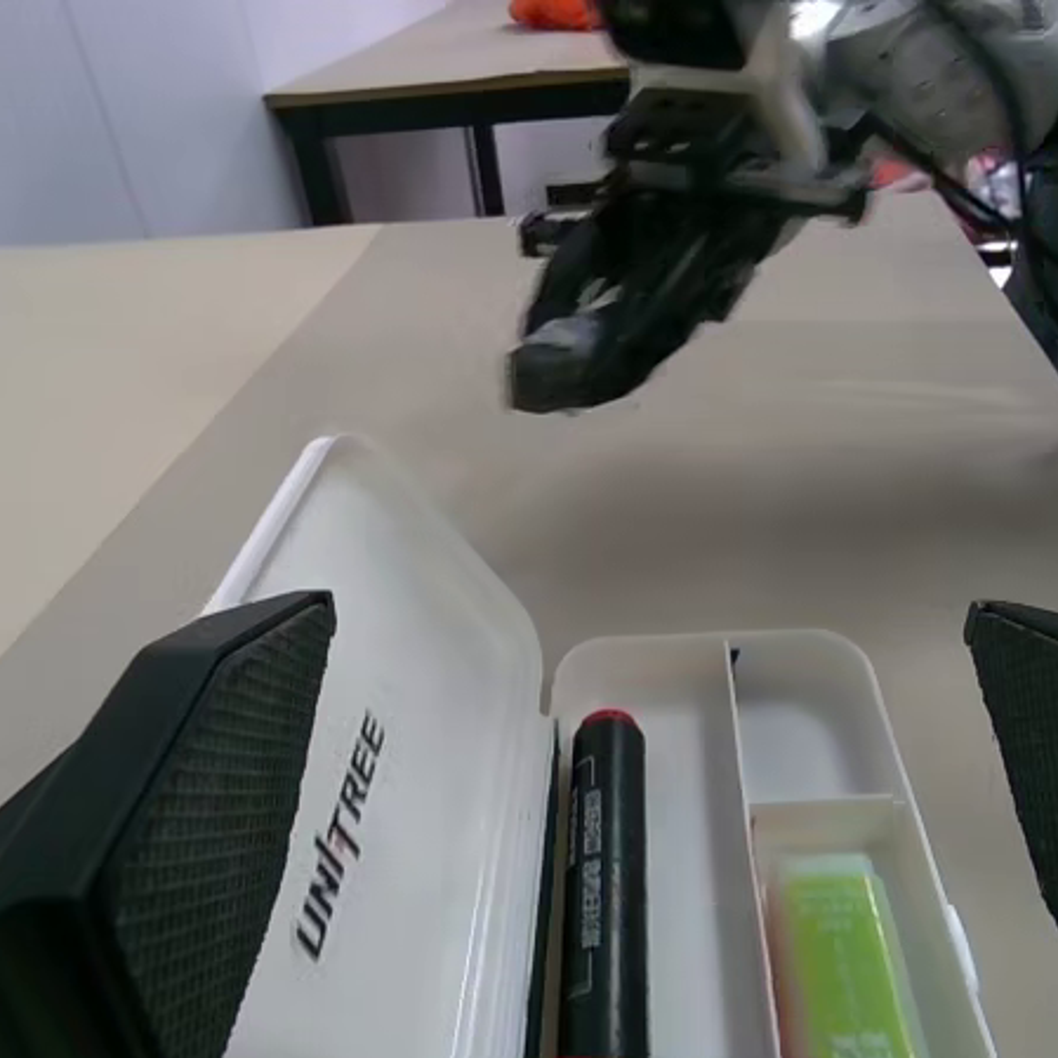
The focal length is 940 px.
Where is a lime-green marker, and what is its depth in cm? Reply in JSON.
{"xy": [856, 1054], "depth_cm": 18.4}
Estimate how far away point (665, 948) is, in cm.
21.2
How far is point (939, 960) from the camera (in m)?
0.197
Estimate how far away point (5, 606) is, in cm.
34.3
